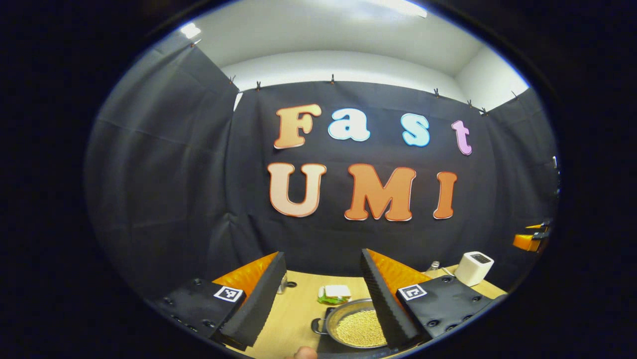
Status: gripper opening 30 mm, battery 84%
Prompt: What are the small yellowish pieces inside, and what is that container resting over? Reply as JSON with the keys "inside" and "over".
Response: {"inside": "a round pan", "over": "the table"}

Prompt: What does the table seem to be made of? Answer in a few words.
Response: Light-coloured wood

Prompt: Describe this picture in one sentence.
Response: A fisheye view shows two orange-and-black gripper jaws reaching over a light wooden table with a pan of small yellowish pieces, in front of a black curtain with large colourful letters on it.

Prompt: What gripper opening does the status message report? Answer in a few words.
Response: 30 mm

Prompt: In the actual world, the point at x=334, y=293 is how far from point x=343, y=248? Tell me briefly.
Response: Approximately 308 mm.

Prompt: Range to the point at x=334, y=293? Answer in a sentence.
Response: I'd estimate 493 mm.

